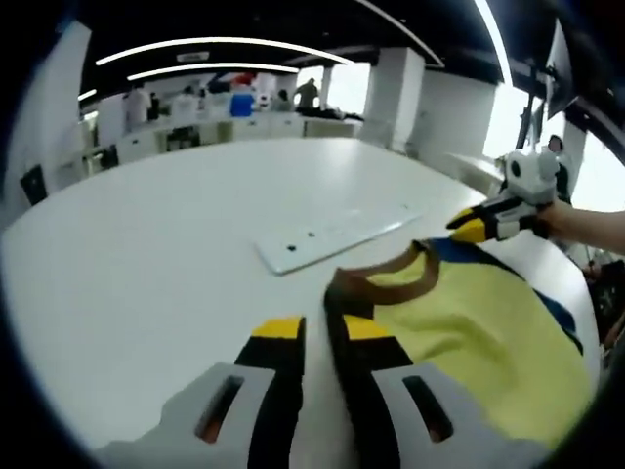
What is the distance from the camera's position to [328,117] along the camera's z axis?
7.882 ft

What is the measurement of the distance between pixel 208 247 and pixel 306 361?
0.15m

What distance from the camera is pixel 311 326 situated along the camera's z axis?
0.14 meters

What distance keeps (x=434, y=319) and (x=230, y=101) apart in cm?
226.5

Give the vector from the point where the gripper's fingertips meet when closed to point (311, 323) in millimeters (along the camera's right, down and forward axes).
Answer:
(-5, 21, 23)

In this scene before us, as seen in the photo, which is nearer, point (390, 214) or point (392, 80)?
point (390, 214)

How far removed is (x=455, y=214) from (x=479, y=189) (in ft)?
5.96

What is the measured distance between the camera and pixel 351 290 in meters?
0.17

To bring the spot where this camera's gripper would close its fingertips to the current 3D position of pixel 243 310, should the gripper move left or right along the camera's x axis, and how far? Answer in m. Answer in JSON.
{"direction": "left", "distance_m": 0.058}

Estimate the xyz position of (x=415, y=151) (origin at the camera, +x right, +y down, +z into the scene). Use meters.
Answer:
(1.727, -1.420, 3.302)

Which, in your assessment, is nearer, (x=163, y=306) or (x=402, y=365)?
(x=402, y=365)

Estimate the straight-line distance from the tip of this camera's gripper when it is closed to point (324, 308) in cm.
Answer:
3.6

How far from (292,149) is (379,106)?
4.03 meters

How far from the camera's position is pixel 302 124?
2.11 meters

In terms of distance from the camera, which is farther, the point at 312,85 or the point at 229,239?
the point at 312,85

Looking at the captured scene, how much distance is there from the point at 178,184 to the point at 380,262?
0.38 m

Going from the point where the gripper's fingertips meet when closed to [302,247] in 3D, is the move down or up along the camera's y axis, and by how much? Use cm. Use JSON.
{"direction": "up", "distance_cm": 3.2}

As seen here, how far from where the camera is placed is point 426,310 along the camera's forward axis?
6.02 inches

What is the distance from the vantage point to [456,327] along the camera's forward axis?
0.438 ft

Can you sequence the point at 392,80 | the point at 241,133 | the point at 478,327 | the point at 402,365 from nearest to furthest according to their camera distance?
the point at 402,365, the point at 478,327, the point at 241,133, the point at 392,80

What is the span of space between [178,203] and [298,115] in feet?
7.85

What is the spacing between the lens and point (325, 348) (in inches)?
5.14

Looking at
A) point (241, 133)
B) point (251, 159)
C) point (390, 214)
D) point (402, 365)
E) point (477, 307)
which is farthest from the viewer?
point (241, 133)

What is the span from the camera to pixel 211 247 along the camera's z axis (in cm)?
20.1

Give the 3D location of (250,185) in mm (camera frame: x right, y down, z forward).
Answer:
(-122, -79, 343)

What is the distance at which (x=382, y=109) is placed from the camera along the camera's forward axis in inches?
142.44

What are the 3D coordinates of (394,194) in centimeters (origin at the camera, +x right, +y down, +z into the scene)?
(14.7, -7.0, 39.2)
